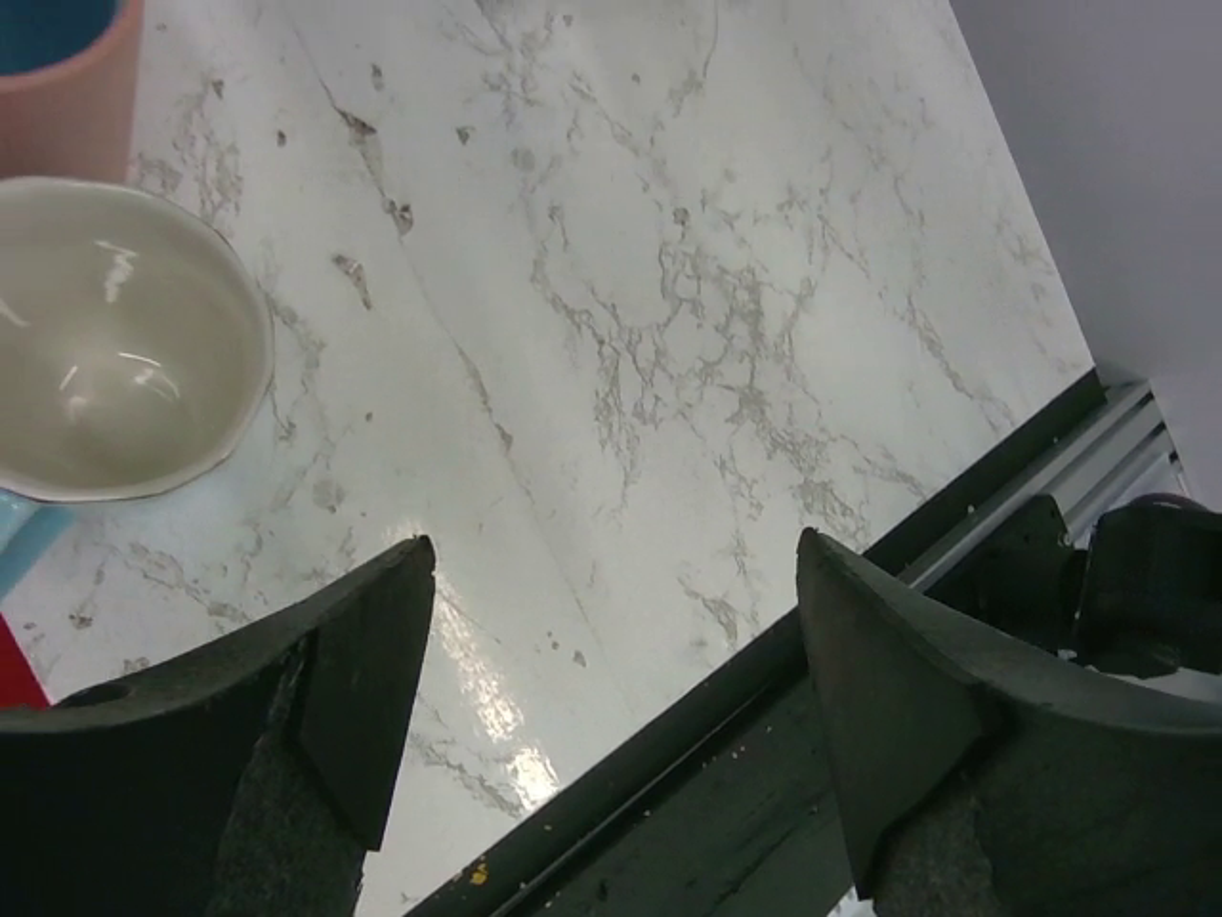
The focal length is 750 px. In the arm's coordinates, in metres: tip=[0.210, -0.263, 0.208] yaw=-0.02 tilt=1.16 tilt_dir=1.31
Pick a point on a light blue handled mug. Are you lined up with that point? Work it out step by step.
Light blue handled mug: pixel (134, 316)
Where the gripper would land if lowered vertically: (390, 593)
Offset right in the picture ≈ -0.102 m
Offset up in the picture ≈ 0.092 m
Picture right, in the arm's axes = (cos(yaw), sin(yaw)) = (cos(-0.02), sin(-0.02)) = (1.000, -0.020)
Picture up, in the arm's axes = (-sin(yaw), cos(yaw)) = (0.020, 1.000)
Move = offset right * picture right + offset up * picture up = -0.102 * (1.000, -0.020) + 0.092 * (0.020, 1.000) = (-0.100, 0.094) m
Target = tip + move = (0.210, -0.263) + (-0.100, 0.094) = (0.110, -0.169) m
Distance to move = sqrt((-0.100)^2 + 0.094^2) = 0.137 m
Lined up (within 0.02 m)? 0.137 >= 0.02, so no
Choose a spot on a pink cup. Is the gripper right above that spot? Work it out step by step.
Pink cup: pixel (65, 109)
Where the gripper would land if lowered vertically: (390, 593)
Offset right in the picture ≈ -0.114 m
Offset up in the picture ≈ 0.115 m
Picture right, in the arm's axes = (cos(yaw), sin(yaw)) = (cos(-0.02), sin(-0.02)) = (1.000, -0.020)
Picture up, in the arm's axes = (-sin(yaw), cos(yaw)) = (0.020, 1.000)
Move = offset right * picture right + offset up * picture up = -0.114 * (1.000, -0.020) + 0.115 * (0.020, 1.000) = (-0.112, 0.117) m
Target = tip + move = (0.210, -0.263) + (-0.112, 0.117) = (0.098, -0.146) m
Distance to move = sqrt((-0.112)^2 + 0.117^2) = 0.162 m
Lined up (within 0.02 m)? 0.162 >= 0.02, so no
